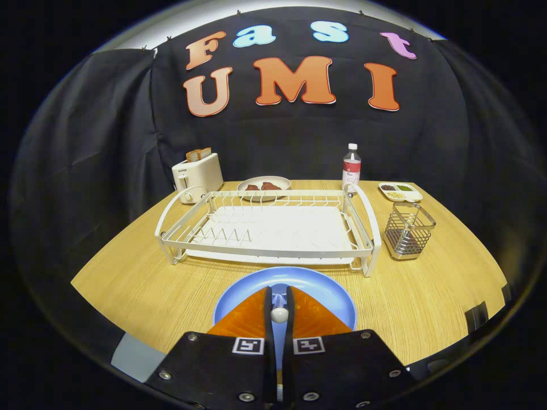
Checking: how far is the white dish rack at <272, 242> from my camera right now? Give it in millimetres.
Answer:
386mm
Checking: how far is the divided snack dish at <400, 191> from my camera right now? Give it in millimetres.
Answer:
565mm
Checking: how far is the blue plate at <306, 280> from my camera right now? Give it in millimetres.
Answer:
277mm
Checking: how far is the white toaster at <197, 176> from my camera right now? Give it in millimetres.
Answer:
559mm
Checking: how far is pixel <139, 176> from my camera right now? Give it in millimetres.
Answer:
739mm
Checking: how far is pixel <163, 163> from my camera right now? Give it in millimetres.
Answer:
841mm
